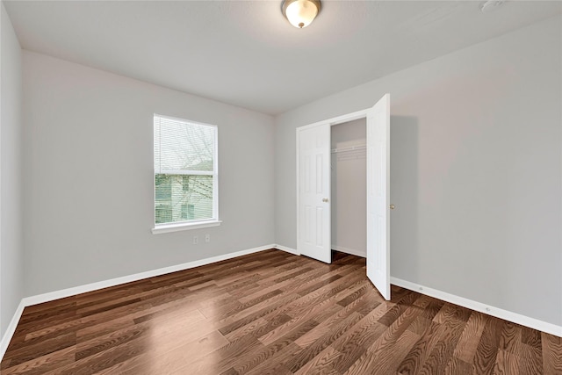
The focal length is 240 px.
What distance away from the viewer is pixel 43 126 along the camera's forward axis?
2.54 meters

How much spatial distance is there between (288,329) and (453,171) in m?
2.26

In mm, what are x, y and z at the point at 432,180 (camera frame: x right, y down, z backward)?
(1672, -78, -2688)

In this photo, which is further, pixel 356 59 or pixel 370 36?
pixel 356 59

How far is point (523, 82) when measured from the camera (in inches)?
84.7

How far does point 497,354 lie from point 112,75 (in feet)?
14.9

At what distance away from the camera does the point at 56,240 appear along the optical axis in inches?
103

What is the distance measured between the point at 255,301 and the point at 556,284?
2.61 m

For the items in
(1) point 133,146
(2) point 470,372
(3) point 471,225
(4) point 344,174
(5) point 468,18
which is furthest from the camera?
(4) point 344,174

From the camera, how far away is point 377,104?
284 centimetres

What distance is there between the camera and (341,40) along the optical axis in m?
2.32

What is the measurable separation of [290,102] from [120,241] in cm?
314

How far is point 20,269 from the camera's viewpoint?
7.71 feet

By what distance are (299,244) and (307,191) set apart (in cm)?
95

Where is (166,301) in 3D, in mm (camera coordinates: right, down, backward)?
(-1207, 1202, -2564)

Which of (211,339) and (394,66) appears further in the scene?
(394,66)

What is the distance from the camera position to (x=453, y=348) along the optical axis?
5.98ft

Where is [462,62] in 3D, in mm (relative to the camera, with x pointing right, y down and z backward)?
(1848, -1271, -2482)

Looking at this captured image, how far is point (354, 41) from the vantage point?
7.65 feet

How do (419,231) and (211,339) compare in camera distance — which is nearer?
(211,339)

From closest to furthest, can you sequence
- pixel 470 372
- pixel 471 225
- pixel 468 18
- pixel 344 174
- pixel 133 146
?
pixel 470 372
pixel 468 18
pixel 471 225
pixel 133 146
pixel 344 174

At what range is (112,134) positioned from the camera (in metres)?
2.96

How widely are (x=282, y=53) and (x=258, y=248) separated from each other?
3.21 metres
